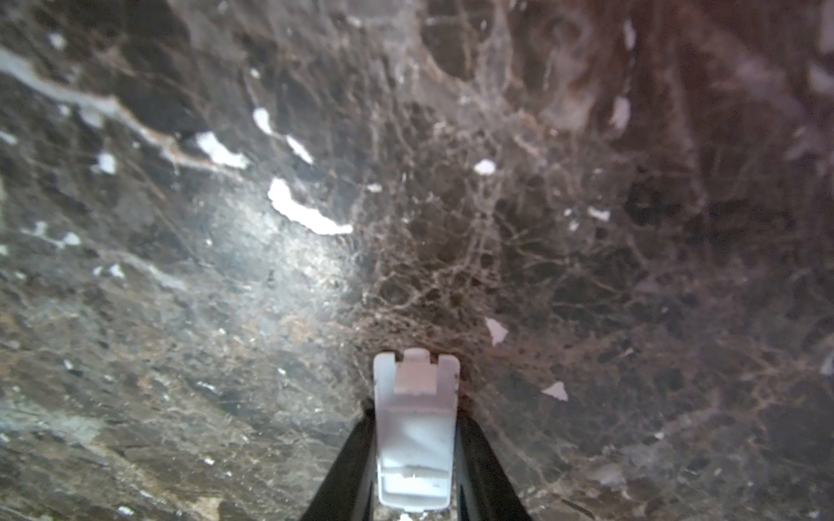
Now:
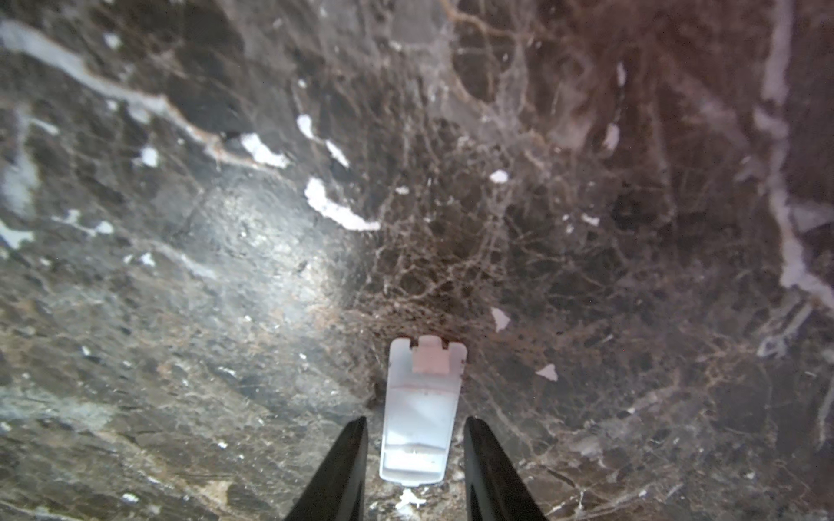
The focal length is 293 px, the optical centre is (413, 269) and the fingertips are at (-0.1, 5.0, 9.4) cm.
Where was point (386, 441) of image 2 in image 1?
[382, 463]
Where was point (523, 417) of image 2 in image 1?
[530, 440]
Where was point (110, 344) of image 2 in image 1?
[90, 358]
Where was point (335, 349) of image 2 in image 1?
[315, 364]
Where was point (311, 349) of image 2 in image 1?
[290, 364]
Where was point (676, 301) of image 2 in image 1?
[712, 309]
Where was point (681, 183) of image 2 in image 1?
[714, 165]
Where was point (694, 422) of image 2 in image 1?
[740, 451]
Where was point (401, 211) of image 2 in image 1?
[374, 211]
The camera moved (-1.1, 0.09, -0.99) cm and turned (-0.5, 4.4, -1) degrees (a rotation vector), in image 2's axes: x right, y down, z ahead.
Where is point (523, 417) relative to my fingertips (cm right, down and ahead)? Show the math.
Match in image 1: (530, 440)
Lens distortion: small
Corrected for the turn = (530, 440) rotated by (0.5, -4.4, 1) degrees = (501, 434)
Parallax in x = 501 - 523 = -22 px
Pixels from centre = 501 - 413 = 88 px
Depth = (focal length * move right - pixels from centre * move ahead) / parallax = (293 * (-1.1) - 88 * (-0.99)) / (-22) = (-322.3 - (-87.12)) / (-22) = -235.18 / (-22) = 10.7 cm
Right of the camera: about 4.0 cm
Down from the camera: about 5.1 cm
From the fingertips = (right, down, depth) - fingertips = (4.0, 5.1, 10.7) - (-0.1, 5.0, 9.4) = (4.1, 0.1, 1.3) cm
Between the fingers? maybe
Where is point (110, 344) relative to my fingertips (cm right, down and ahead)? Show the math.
Match in image 1: (90, 358)
Lens distortion: small
Corrected for the turn = (90, 358) rotated by (0.5, -4.4, 1) degrees = (35, 357)
Parallax in x = 35 - 110 = -75 px
Pixels from centre = 35 - 413 = -378 px
Depth = (focal length * move right - pixels from centre * move ahead) / parallax = (293 * (-1.1) - (-378) * (-0.99)) / (-75) = (-322.3 - 374.22) / (-75) = -696.52 / (-75) = 9.3 cm
Right of the camera: about -9.6 cm
Down from the camera: about 2.2 cm
From the fingertips = (right, down, depth) - fingertips = (-9.6, 2.2, 9.3) - (-0.1, 5.0, 9.4) = (-9.5, -2.8, -0.1) cm
Between the fingers? no
